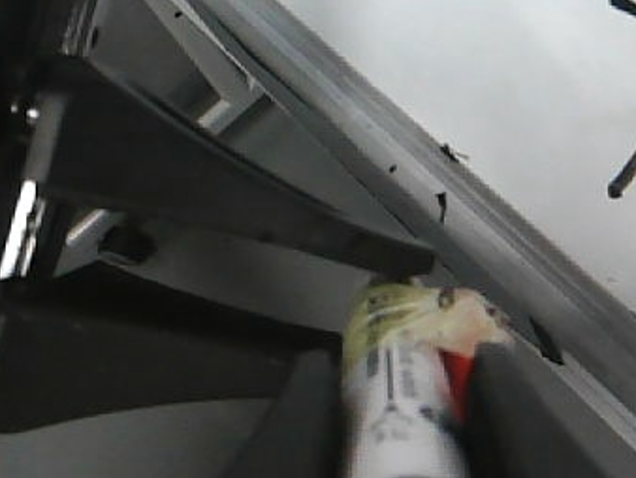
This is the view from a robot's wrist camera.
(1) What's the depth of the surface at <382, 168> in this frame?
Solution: 26.8 centimeters
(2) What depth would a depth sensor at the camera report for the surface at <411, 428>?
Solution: 9.7 centimeters
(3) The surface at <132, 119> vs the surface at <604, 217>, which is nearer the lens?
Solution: The surface at <132, 119>
